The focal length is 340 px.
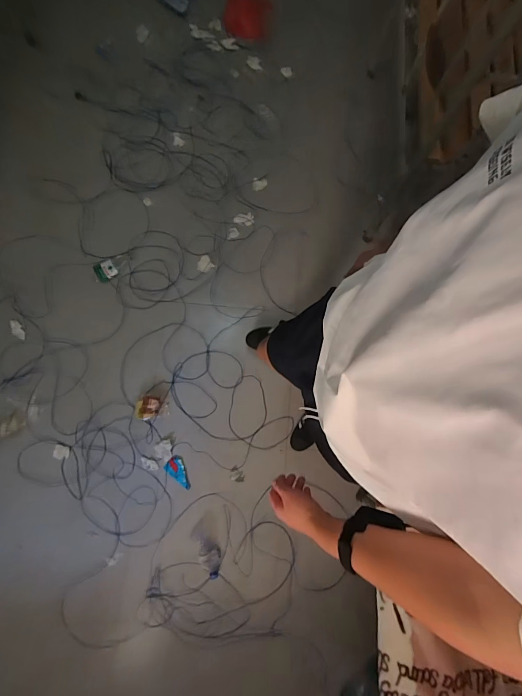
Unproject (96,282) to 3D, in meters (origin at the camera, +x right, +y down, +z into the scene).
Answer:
(-0.819, -0.325, 1.707)

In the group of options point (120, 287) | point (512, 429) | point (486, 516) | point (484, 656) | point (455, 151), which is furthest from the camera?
point (120, 287)

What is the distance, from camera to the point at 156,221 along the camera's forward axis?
1.776 m

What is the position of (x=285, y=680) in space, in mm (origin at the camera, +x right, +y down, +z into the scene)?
(95, 1288, 1325)

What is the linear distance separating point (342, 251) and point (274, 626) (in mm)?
1673

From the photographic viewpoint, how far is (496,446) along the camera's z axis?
0.202 meters

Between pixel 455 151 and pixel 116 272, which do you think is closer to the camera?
pixel 455 151

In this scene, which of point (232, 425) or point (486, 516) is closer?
point (486, 516)

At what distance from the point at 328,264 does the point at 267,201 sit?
46.0 centimetres

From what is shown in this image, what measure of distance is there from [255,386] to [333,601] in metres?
0.933

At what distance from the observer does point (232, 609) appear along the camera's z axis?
1311 millimetres

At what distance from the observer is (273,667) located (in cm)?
134.6

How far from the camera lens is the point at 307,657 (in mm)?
1344

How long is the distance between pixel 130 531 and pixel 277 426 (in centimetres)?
72.3

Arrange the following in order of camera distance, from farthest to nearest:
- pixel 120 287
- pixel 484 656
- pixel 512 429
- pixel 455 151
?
1. pixel 120 287
2. pixel 455 151
3. pixel 484 656
4. pixel 512 429

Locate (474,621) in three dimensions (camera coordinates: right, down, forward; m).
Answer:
(0.196, 0.251, 0.314)

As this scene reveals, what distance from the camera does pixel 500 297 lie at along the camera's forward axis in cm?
19.9

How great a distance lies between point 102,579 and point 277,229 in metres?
1.739

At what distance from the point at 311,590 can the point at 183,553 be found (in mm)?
543

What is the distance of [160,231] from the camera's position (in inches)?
69.19

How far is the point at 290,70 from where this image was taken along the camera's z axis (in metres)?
1.990

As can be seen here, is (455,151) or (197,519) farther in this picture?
(197,519)

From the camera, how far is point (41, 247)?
63.23 inches
